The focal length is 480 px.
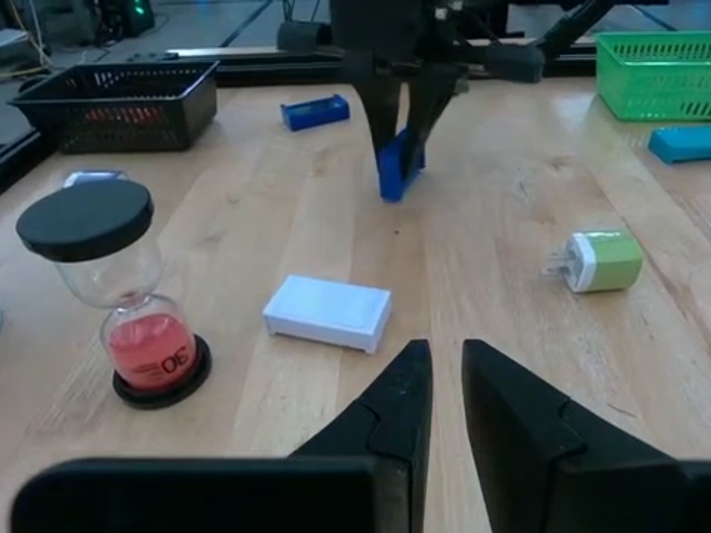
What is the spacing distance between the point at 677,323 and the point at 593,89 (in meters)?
0.36

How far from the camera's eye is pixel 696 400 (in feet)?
0.67

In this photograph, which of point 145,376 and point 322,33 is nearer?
point 145,376

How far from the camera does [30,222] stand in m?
0.18

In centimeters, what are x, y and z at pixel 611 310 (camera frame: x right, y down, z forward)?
(14.2, 2.4, 25.4)

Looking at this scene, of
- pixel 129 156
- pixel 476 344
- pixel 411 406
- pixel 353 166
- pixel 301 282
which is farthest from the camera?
pixel 129 156

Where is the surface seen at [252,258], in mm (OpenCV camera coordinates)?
(-66, -5, 320)

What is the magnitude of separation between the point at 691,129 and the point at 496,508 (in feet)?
1.42

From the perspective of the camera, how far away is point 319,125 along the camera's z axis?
482 millimetres

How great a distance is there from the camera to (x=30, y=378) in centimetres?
25.7

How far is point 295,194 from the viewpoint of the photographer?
38.0 centimetres

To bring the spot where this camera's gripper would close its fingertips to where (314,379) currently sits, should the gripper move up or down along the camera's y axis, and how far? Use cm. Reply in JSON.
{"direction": "down", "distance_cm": 3.5}

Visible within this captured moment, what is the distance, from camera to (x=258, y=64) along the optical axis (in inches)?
23.39

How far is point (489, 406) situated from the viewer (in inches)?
3.18

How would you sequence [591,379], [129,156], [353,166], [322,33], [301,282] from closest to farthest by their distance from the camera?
[591,379] < [301,282] < [322,33] < [353,166] < [129,156]

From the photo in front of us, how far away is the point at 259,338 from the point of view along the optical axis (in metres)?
0.26

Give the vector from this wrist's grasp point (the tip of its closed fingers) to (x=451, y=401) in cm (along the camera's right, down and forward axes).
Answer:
(2.5, 4.3, 11.1)

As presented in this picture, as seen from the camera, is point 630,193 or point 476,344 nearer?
point 476,344

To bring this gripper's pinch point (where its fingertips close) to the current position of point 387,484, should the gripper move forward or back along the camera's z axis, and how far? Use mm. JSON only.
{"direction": "back", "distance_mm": 70}

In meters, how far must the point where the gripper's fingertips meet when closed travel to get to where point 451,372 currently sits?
0.13

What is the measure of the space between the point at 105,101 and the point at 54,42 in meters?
3.99

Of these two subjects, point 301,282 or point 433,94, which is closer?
point 301,282

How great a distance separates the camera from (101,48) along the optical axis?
3.56m

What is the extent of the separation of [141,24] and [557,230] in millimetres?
4331

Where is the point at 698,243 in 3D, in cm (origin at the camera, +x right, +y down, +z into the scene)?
(22.2, -1.5, 29.1)

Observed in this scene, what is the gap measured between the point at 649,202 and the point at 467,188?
133mm

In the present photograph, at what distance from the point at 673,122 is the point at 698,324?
0.28m
